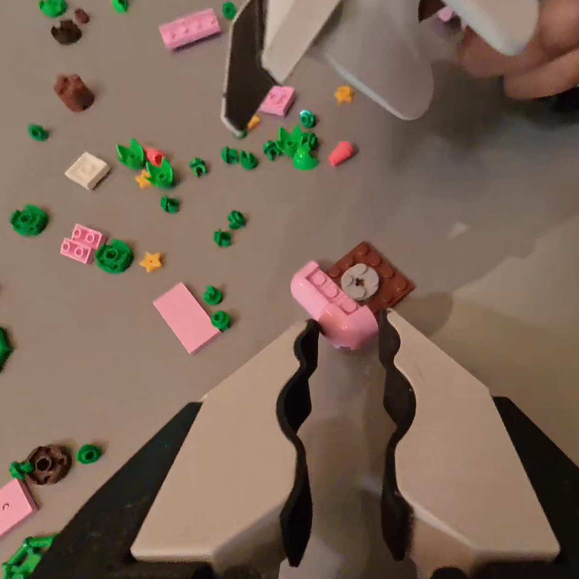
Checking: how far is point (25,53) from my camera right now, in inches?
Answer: 12.0 inches
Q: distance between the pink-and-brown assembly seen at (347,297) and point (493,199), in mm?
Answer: 84 millimetres
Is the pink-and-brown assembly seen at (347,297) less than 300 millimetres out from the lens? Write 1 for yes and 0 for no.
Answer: 1
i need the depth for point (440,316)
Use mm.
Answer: 161 millimetres
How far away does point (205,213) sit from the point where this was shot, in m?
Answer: 0.215 metres
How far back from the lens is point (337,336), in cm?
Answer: 15.8 centimetres
